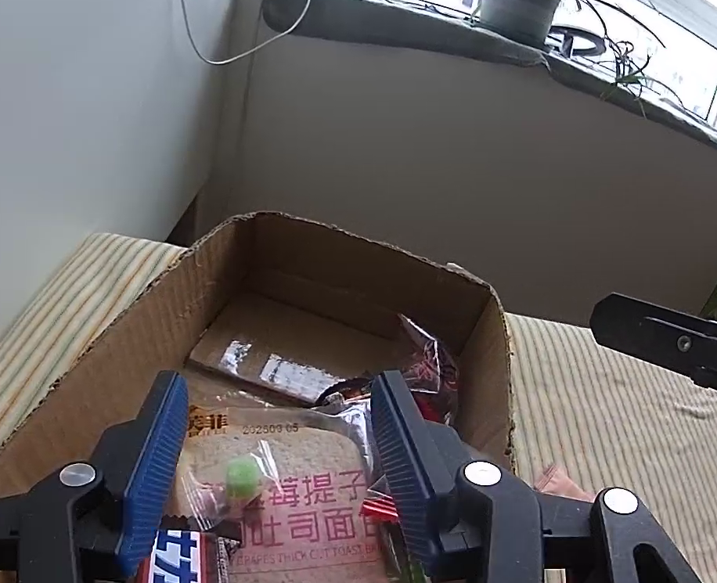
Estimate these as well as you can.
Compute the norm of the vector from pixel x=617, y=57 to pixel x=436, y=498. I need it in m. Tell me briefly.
Around 0.786 m, point to point.
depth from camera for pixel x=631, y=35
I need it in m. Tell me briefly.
The depth is 1.287 m.
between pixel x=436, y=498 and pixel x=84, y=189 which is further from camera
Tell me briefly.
Pixel x=84, y=189 is deeper.
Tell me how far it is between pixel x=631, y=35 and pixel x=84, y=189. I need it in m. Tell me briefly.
Just about 1.704 m.
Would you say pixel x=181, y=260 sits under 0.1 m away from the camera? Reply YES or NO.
NO.
